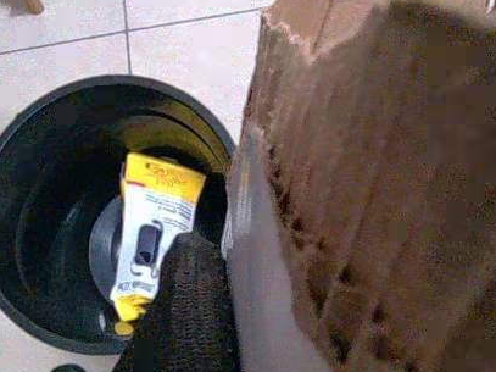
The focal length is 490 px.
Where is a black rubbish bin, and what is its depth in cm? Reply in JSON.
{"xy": [48, 188], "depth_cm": 51.0}
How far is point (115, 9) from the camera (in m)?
0.70
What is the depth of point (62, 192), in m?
0.54
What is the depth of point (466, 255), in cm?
4.7
